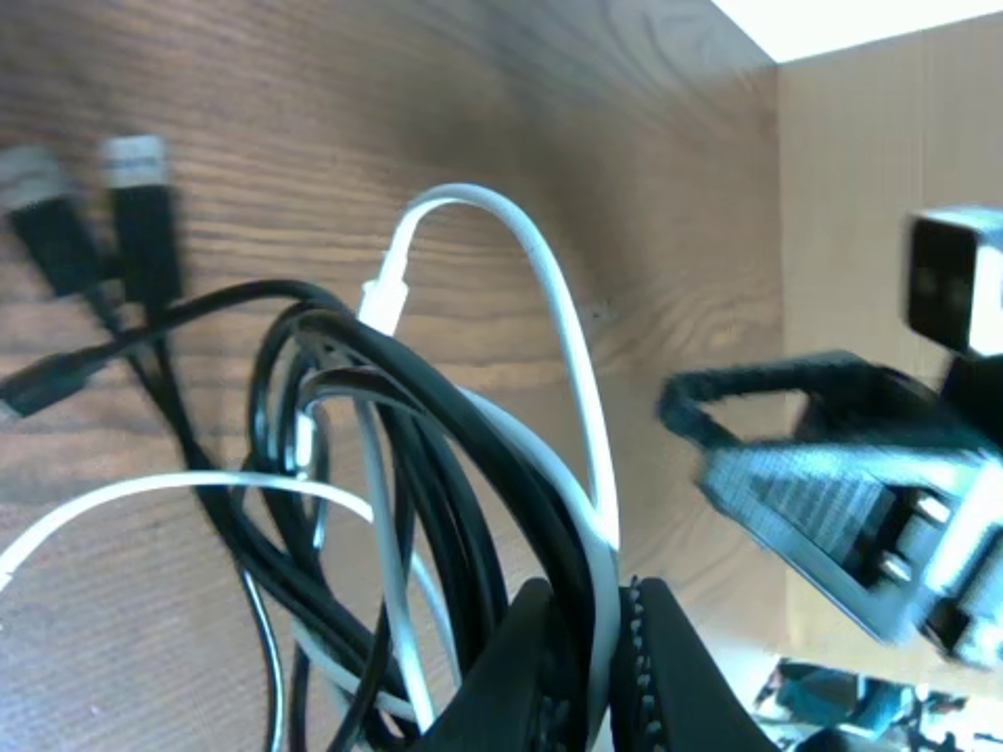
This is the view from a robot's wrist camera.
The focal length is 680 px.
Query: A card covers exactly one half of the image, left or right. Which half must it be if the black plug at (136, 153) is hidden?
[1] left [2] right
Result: [1]
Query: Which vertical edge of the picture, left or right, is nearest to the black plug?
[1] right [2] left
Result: [2]
